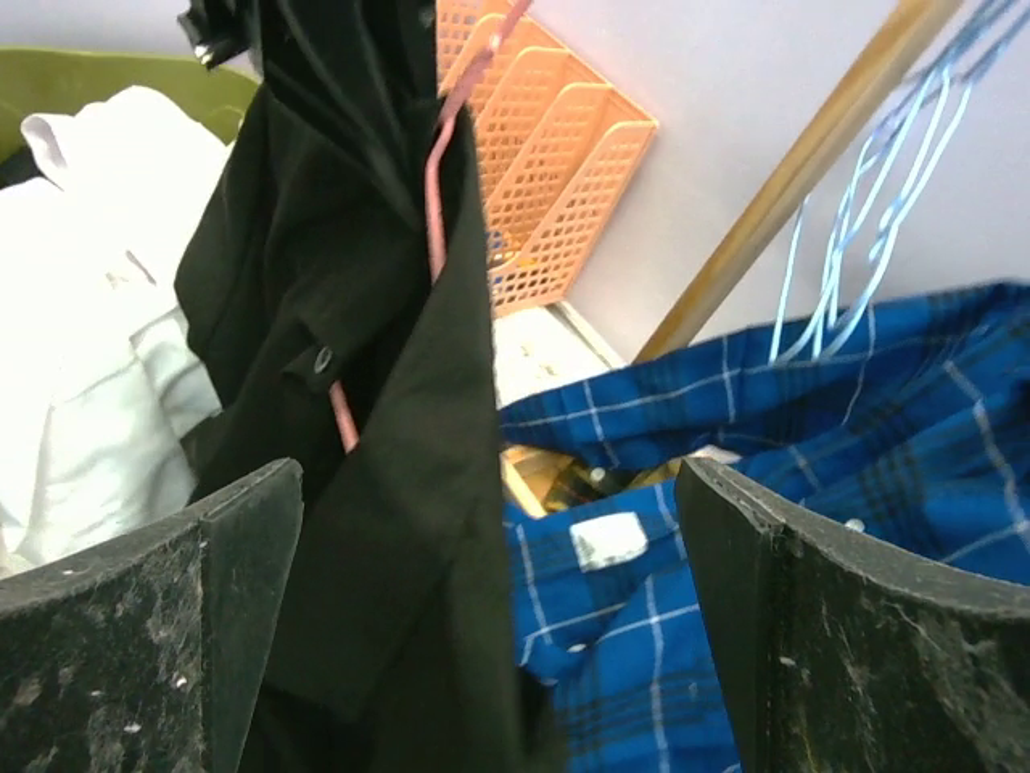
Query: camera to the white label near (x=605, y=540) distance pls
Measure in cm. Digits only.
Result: 53.1
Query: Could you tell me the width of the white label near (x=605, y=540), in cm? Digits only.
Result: 3.9
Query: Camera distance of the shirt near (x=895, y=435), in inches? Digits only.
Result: 18.8
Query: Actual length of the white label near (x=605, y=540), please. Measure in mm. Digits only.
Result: 60
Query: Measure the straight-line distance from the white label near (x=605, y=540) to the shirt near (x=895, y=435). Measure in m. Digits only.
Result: 0.238
